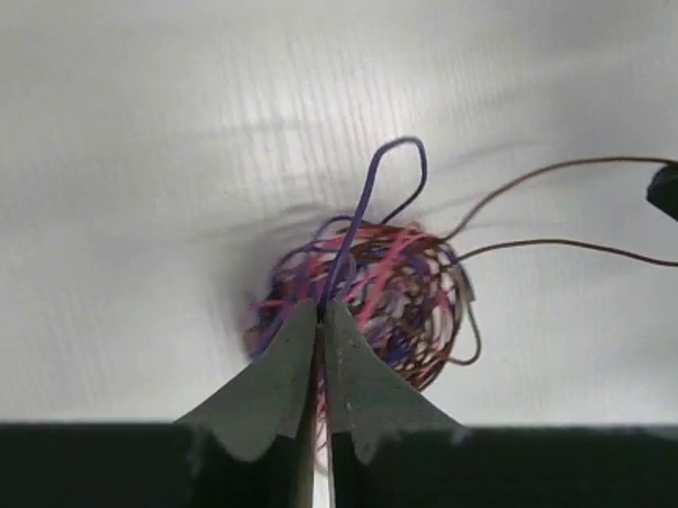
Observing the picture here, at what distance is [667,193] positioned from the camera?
0.760 ft

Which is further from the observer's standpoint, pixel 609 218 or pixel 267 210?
pixel 609 218

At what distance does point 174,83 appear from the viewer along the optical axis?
0.240 metres

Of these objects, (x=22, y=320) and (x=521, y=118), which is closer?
(x=22, y=320)

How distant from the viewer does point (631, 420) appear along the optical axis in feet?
1.103

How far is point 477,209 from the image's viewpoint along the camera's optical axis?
28.6cm

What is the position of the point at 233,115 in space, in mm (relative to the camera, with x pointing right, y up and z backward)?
(-43, 56, -248)

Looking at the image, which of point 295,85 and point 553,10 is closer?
point 295,85

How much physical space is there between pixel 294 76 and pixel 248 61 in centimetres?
1.9

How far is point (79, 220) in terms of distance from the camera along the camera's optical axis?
0.239m

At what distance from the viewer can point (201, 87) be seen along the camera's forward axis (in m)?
0.243

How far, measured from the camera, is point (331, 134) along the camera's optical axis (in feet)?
0.856

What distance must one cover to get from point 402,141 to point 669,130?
0.471 ft

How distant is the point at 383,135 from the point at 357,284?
66mm

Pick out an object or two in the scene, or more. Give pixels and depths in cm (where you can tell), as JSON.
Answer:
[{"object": "purple wire", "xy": [361, 206]}, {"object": "ball", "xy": [386, 306], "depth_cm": 26.7}]

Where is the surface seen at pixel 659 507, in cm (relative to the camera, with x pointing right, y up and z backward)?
(1.6, -1.3, -3.2)

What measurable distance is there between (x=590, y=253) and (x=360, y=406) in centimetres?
25.6

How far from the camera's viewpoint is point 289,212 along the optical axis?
26.2cm
